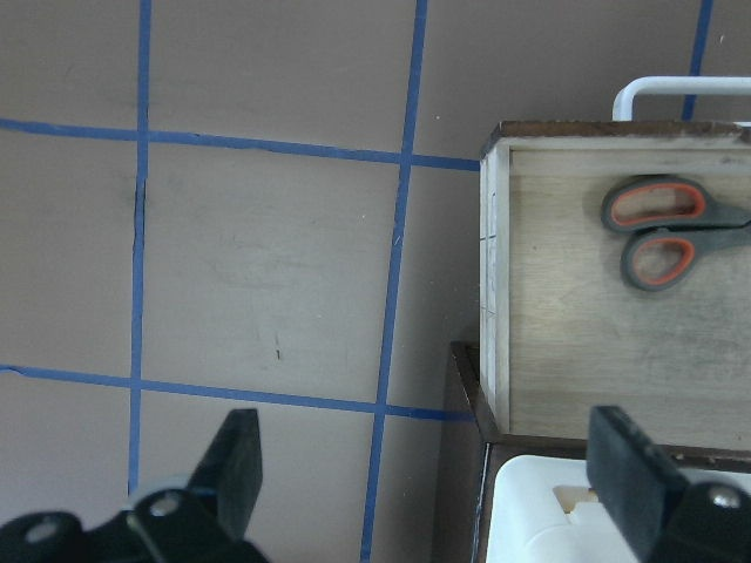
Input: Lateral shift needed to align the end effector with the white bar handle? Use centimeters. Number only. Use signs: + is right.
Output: 15.1
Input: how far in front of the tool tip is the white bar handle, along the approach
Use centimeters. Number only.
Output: 21.7
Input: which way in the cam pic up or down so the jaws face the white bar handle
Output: up
